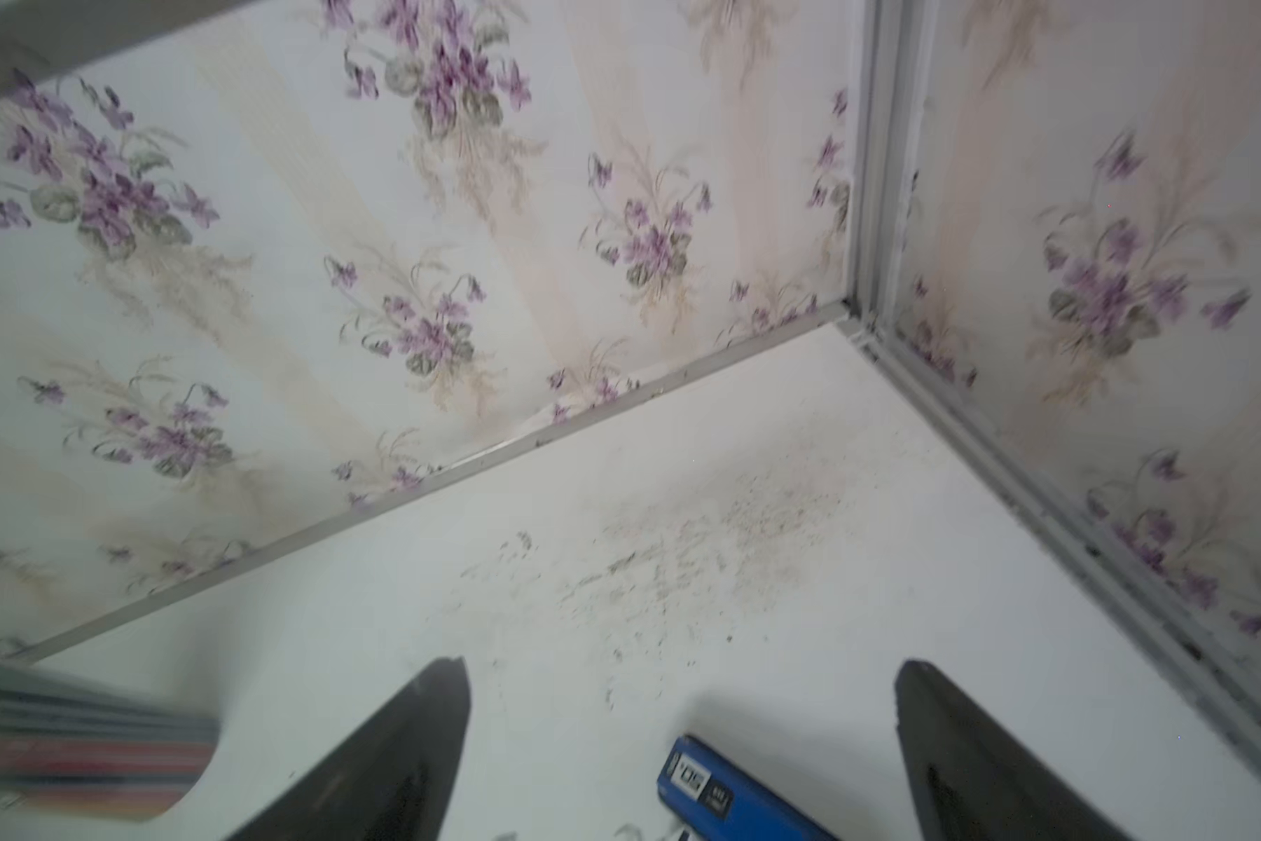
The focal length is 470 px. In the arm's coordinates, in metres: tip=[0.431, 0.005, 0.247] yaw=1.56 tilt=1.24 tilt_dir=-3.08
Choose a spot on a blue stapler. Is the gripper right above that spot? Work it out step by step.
Blue stapler: pixel (721, 794)
Spot straight below the gripper: (749, 832)
Gap right in the picture ≈ -0.013 m
Gap up in the picture ≈ 0.014 m
Picture right, in the arm's axes = (cos(yaw), sin(yaw)) = (cos(1.56), sin(1.56)) = (0.011, 1.000)
Picture up, in the arm's axes = (-sin(yaw), cos(yaw)) = (-1.000, 0.011)
Move = gap right · picture right + gap up · picture up = -0.013 · (0.011, 1.000) + 0.014 · (-1.000, 0.011) = (-0.014, -0.013) m
Goal = tip + move = (0.431, 0.005) + (-0.014, -0.013) = (0.417, -0.008) m
Length of the move = √((-0.014)² + (-0.013)²) = 0.019 m
Lined up (within 0.02 m)? 0.019 < 0.02, so yes
